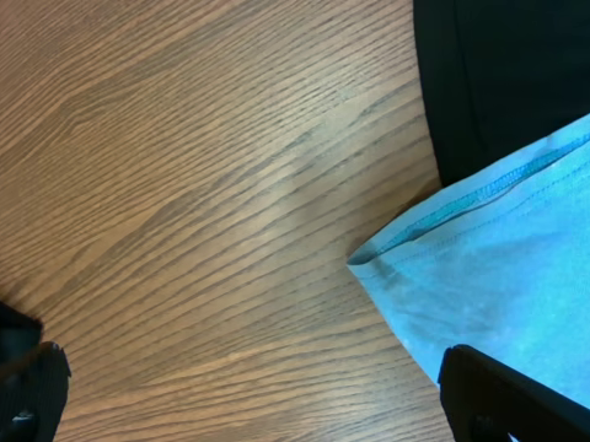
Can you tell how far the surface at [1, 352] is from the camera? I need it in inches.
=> 13 inches
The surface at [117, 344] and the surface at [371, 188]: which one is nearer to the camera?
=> the surface at [371, 188]
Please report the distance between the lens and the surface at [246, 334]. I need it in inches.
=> 11 inches
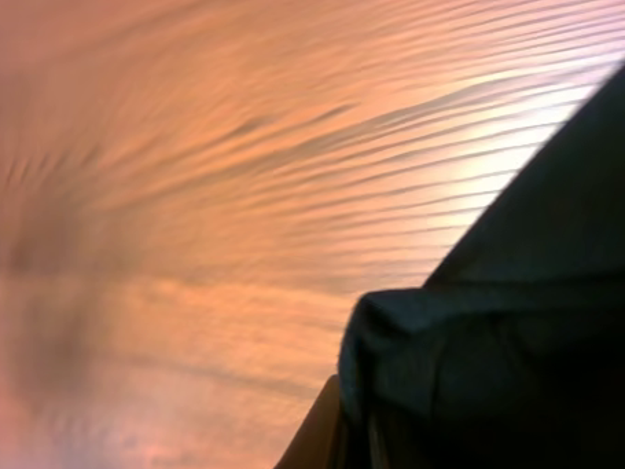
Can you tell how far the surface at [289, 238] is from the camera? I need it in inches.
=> 12 inches
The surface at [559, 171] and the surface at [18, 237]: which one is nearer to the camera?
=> the surface at [559, 171]
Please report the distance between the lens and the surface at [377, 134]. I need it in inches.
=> 11 inches
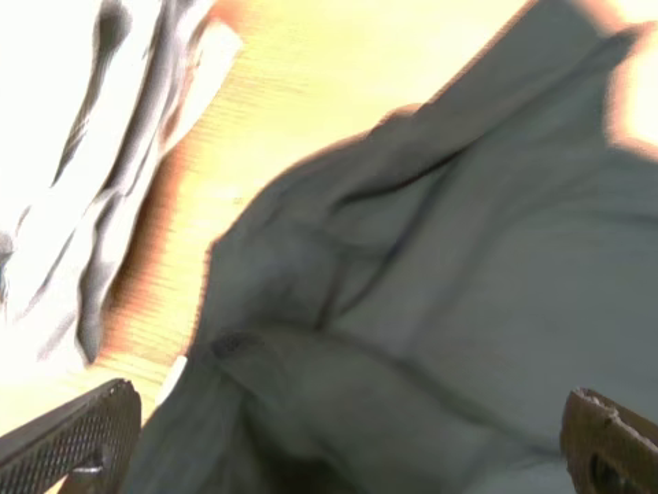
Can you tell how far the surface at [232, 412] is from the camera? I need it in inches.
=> 11 inches
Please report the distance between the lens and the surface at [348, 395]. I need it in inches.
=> 10 inches
